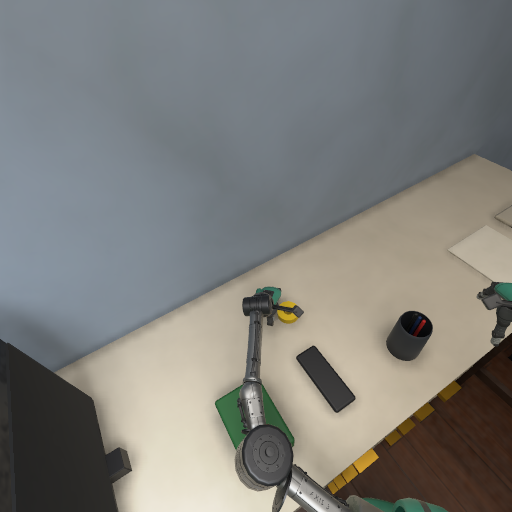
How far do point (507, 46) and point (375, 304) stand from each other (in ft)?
3.421

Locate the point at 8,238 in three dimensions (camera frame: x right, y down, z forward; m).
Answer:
(-0.504, -0.036, 0.632)

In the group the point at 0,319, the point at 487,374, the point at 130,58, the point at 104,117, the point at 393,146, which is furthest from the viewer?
the point at 487,374

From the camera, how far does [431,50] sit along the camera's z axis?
36.35 inches

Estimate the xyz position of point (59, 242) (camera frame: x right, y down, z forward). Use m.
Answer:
(-0.440, -0.030, 0.694)

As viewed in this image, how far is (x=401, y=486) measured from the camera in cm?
148.0

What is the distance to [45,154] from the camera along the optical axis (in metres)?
0.574

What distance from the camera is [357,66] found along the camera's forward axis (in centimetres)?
81.9

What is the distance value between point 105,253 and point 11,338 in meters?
0.325

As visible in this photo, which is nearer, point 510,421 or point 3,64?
point 3,64

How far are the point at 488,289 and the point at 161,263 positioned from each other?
0.816 metres

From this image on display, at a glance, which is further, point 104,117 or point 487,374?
point 487,374

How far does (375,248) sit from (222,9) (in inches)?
34.91

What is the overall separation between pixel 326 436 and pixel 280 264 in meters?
0.568

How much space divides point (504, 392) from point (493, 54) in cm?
148.8

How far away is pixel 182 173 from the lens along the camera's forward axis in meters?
0.747

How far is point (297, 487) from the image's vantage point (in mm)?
539

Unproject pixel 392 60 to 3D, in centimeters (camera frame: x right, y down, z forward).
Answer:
(38.2, -54.7, 86.9)

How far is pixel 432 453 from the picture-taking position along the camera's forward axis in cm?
155.5

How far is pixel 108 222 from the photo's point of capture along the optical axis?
726mm

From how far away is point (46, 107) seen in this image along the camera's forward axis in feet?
1.745

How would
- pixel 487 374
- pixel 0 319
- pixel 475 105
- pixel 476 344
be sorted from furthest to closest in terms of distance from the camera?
pixel 487 374 → pixel 475 105 → pixel 476 344 → pixel 0 319

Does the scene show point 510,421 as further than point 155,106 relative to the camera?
Yes
